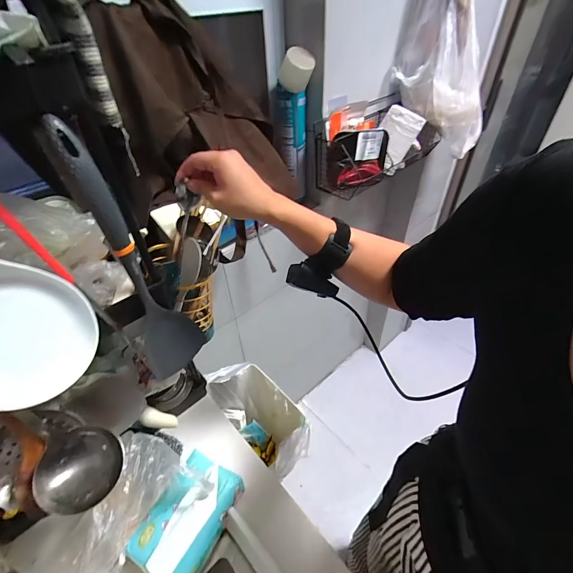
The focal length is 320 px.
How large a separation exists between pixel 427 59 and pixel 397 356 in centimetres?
121.0

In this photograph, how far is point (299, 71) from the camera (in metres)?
0.650

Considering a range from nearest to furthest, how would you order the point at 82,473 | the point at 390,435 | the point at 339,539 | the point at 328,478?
1. the point at 82,473
2. the point at 339,539
3. the point at 328,478
4. the point at 390,435

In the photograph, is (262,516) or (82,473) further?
(262,516)

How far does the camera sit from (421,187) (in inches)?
43.98

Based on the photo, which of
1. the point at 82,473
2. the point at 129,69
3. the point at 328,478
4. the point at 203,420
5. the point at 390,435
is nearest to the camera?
the point at 82,473

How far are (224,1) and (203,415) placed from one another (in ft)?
2.498

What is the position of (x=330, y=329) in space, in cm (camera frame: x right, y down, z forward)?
(20.8, 20.3, 151.3)

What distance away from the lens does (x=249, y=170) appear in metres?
0.389

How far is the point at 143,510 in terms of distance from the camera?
40.9cm

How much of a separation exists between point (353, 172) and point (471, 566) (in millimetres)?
712

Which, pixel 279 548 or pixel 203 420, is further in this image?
pixel 203 420

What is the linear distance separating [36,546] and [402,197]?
4.015 feet

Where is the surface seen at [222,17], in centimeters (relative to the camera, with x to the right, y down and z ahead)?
(-11.6, -49.1, 58.3)

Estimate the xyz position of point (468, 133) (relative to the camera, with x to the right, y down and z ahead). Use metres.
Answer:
(0.446, -0.374, 0.794)

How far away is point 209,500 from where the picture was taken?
1.422 feet

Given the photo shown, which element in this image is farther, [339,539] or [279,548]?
[339,539]

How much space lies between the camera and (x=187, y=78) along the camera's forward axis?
0.542 metres

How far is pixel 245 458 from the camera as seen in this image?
565 mm

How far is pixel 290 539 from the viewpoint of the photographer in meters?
0.489

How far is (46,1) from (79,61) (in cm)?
4.2

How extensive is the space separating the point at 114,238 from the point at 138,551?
0.406 m

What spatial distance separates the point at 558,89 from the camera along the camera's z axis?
1.591m
